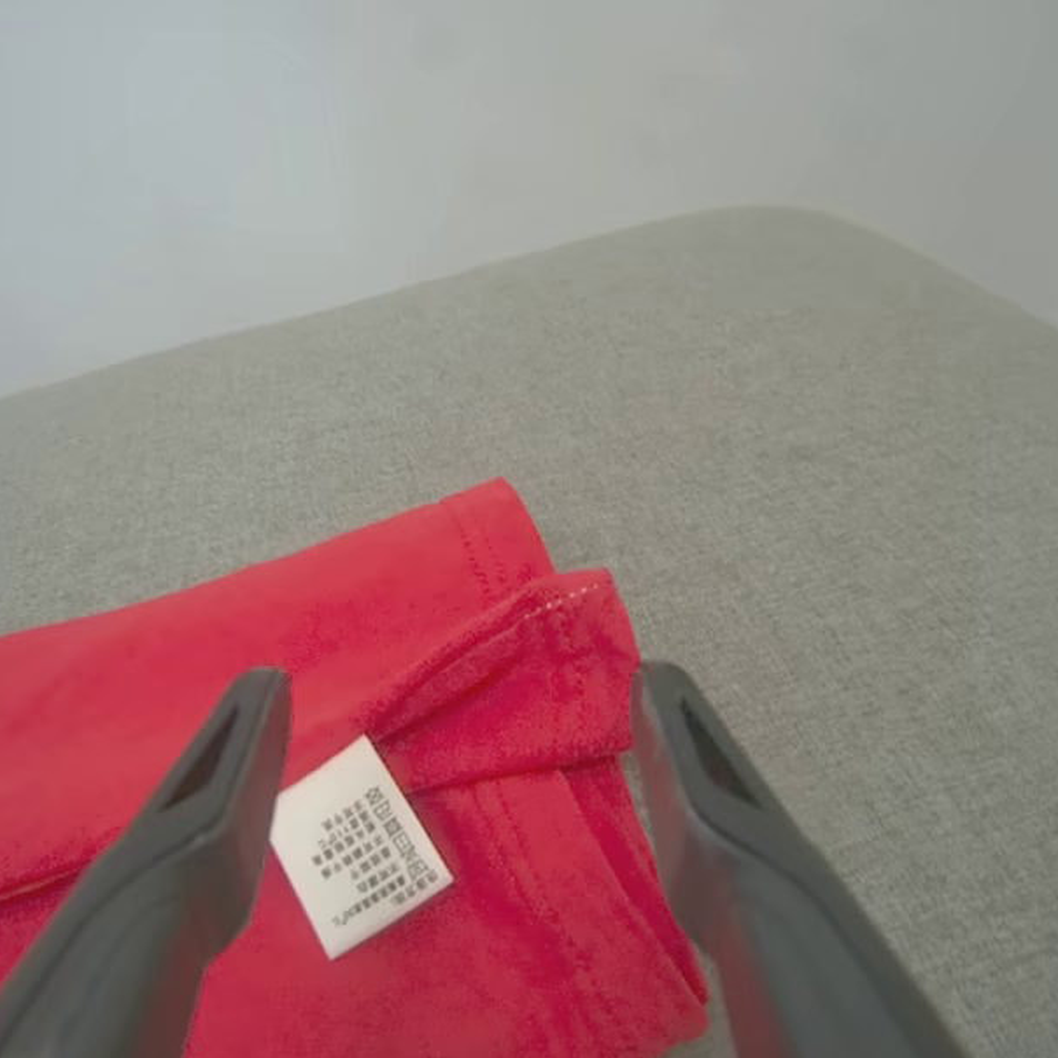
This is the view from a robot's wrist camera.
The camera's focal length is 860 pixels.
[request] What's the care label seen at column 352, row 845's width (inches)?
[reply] Something like 1.0 inches.
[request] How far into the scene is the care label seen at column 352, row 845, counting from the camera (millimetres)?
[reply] It's 154 millimetres away.
